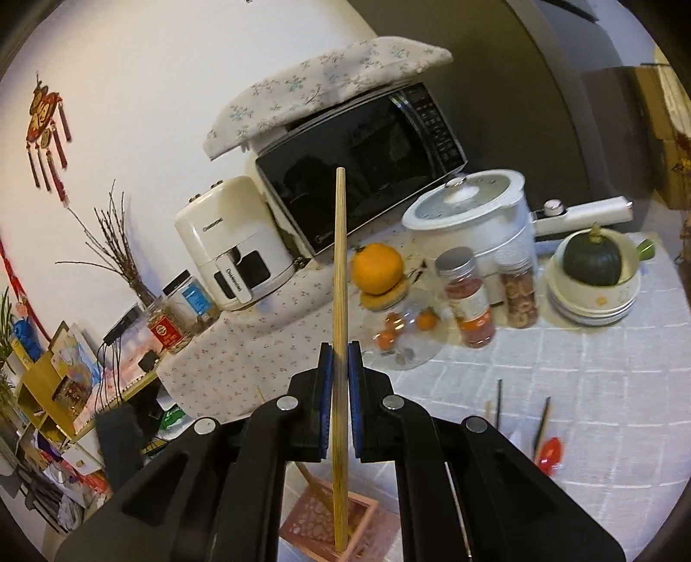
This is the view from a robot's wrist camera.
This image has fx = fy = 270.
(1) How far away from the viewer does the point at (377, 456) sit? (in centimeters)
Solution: The distance between the camera and the point at (377, 456) comes out to 6.9 centimetres.
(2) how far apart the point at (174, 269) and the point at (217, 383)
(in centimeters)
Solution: The real-world distance between the point at (174, 269) and the point at (217, 383) is approximately 43.1 centimetres.
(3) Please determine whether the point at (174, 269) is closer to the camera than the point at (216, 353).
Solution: no
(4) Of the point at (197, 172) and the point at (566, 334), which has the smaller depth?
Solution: Between the point at (197, 172) and the point at (566, 334), the one closer to the camera is the point at (566, 334).
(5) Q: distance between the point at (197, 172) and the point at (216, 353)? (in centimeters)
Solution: The point at (197, 172) and the point at (216, 353) are 57.1 centimetres apart.
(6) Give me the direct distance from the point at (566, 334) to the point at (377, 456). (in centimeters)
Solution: Going straight from the point at (566, 334) to the point at (377, 456) covers 36.5 centimetres.
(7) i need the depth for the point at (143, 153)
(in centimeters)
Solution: The distance from the camera to the point at (143, 153) is 63.7 centimetres.
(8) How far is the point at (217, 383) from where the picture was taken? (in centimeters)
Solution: The estimated depth of the point at (217, 383) from the camera is 63.3 centimetres.
